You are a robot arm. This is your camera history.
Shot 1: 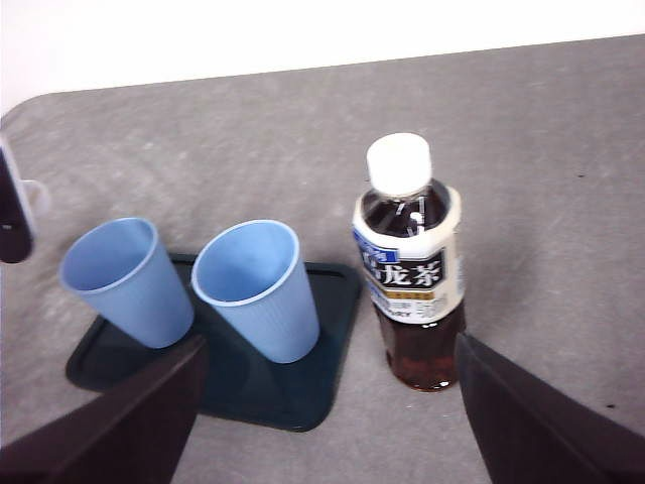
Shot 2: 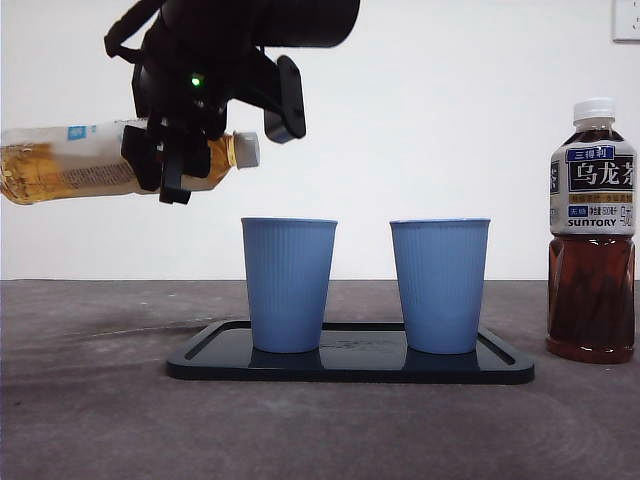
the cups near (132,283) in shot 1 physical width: 75 mm
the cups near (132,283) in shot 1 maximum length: 122 mm
